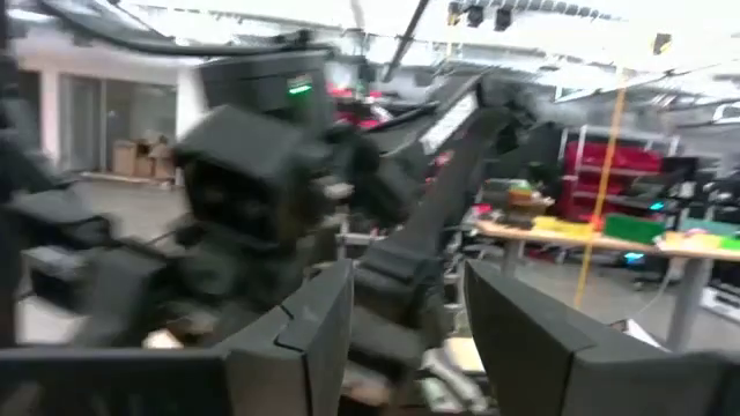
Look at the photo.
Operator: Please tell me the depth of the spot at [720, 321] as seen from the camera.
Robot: Along the camera's viewing axis, the spot at [720, 321] is 304.9cm out.
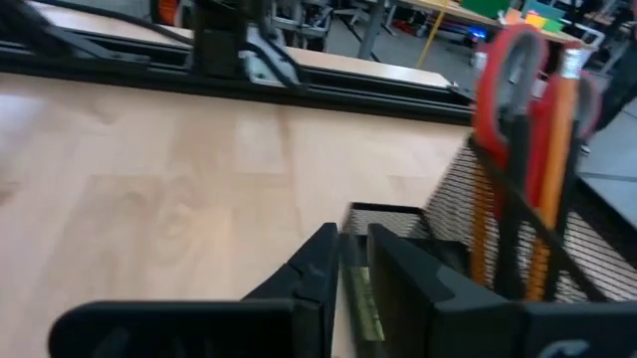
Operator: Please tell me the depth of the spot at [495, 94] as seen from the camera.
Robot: Along the camera's viewing axis, the spot at [495, 94] is 16.4cm out.
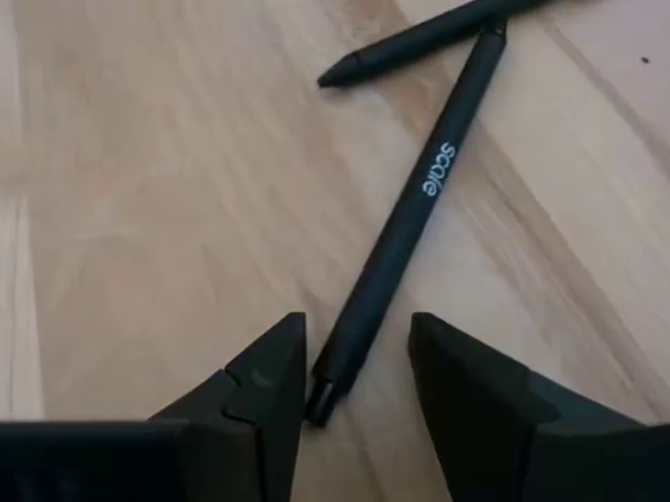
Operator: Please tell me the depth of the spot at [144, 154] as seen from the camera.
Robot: Along the camera's viewing axis, the spot at [144, 154] is 13.9cm out.
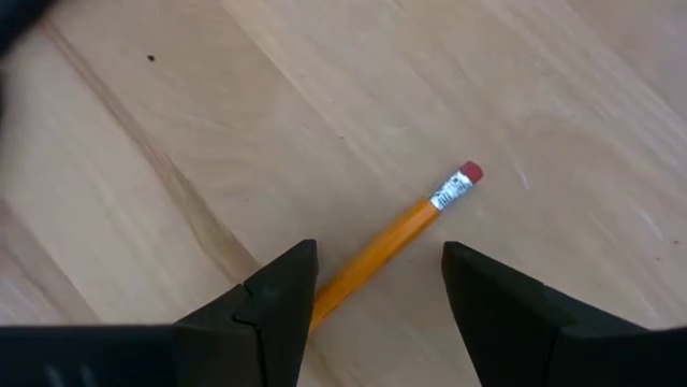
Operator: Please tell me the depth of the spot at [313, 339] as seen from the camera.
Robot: Along the camera's viewing axis, the spot at [313, 339] is 10.6cm out.
